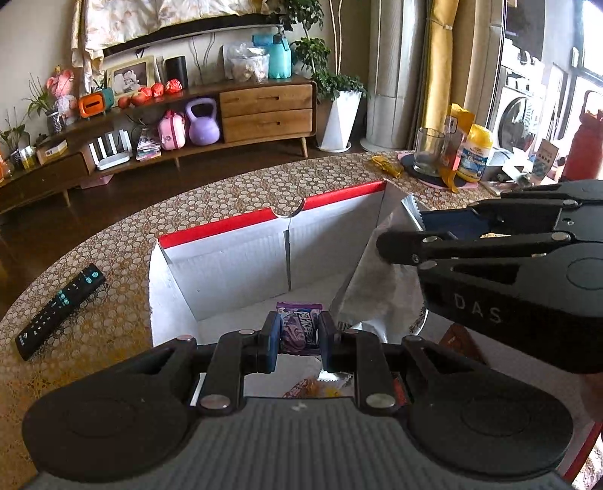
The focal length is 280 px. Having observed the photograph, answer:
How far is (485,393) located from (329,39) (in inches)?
68.68

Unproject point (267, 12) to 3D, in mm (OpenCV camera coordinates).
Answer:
(-169, -1277, 1100)

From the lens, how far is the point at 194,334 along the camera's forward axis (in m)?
0.22

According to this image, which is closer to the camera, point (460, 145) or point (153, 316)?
point (153, 316)

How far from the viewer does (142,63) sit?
1.19 metres

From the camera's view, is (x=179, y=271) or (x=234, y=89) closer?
(x=179, y=271)

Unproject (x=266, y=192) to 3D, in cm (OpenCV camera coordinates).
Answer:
(-5.0, -9.1, 42.7)

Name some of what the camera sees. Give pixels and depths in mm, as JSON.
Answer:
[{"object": "open white box", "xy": [226, 264], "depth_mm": 225}, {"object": "remote control", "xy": [60, 305], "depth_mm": 238}, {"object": "pebble-patterned bench", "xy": [226, 188], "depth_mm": 440}, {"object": "small purple snack packet", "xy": [297, 328], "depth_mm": 132}]

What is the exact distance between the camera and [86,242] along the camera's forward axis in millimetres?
343

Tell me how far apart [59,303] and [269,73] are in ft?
4.82

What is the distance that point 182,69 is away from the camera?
126.3cm

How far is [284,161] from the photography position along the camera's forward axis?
1517 mm

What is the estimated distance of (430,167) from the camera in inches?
18.38

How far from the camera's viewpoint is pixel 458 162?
41.9 centimetres

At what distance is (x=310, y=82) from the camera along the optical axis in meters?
1.29

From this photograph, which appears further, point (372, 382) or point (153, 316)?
point (153, 316)

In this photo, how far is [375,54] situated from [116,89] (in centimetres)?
153.1

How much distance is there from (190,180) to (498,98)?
6.015 feet
